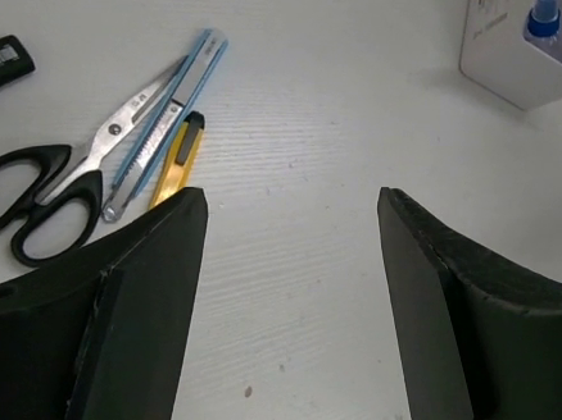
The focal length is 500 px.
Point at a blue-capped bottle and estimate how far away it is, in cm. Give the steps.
Position in the image: (542, 21)
Edge pixels: (529, 13), (560, 20)
Span in pixels = √((560 - 529)² + (20 - 13)²) = 32 px
Physical span ≈ 2.4 cm
Depth = focal length · physical span / span in pixels = 500 · 2.4 / 32 = 37.5 cm
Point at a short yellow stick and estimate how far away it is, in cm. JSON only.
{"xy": [176, 164], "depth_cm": 30.4}
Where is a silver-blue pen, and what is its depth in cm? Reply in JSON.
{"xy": [181, 97], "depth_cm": 31.5}
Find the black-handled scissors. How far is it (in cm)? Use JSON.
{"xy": [50, 187], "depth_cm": 27.2}
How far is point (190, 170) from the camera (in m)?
0.31
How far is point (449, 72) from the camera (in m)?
0.44
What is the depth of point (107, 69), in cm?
30.6
